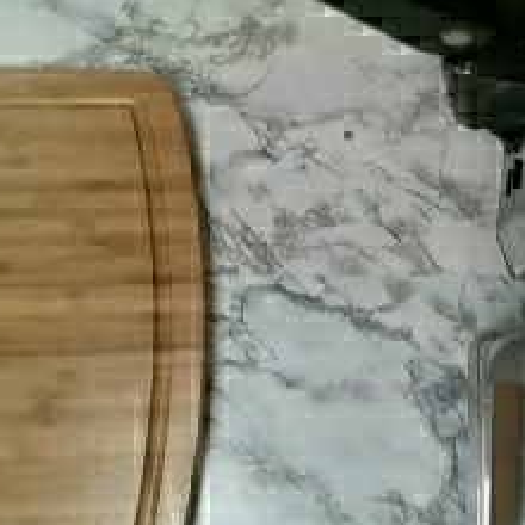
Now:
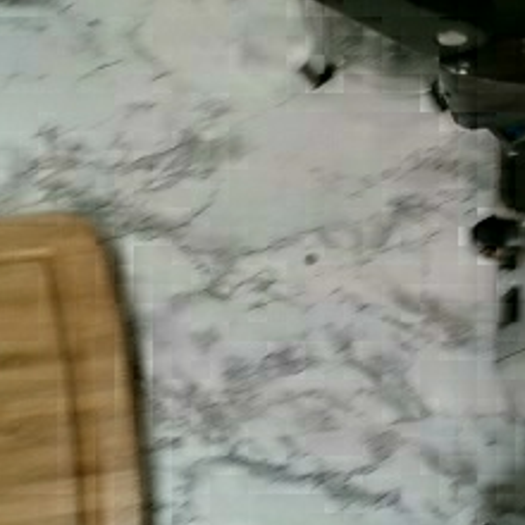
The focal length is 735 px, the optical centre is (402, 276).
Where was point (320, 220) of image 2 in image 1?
[358, 103]
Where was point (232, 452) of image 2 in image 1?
[277, 283]
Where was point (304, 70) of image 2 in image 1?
out of view
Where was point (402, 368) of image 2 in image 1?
[419, 231]
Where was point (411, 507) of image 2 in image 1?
[420, 341]
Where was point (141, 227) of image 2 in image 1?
[208, 93]
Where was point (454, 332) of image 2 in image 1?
[465, 206]
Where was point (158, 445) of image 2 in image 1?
[218, 270]
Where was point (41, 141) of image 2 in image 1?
[126, 13]
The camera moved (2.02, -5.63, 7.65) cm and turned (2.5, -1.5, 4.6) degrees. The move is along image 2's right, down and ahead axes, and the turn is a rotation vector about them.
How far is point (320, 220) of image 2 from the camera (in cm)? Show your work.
Same point in image 1: (358, 103)
Lens distortion: small
Corrected for the turn = (358, 103) rotated by (-2.5, 1.5, -4.6) degrees = (365, 140)
Parallax in y = 140 - 220 = -80 px
Pixels from centre = 140 - 276 = -136 px
Depth = (focal length * move down - pixels from centre * move ahead) / parallax = (735 * (-5.63) - (-136) * 7.65) / (-80) = (-4138.05 - (-1040.4)) / (-80) = -3097.65 / (-80) = 38.7 cm
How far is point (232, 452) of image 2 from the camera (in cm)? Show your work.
Same point in image 1: (277, 283)
Lens distortion: small
Corrected for the turn = (277, 283) rotated by (-2.5, 1.5, -4.6) degrees = (299, 324)
Parallax in y = 324 - 452 = -128 px
Pixels from centre = 324 - 276 = 48 px
Depth = (focal length * move down - pixels from centre * move ahead) / parallax = (735 * (-5.63) - 48 * 7.65) / (-128) = (-4138.05 - 367.2) / (-128) = -4505.25 / (-128) = 35.2 cm
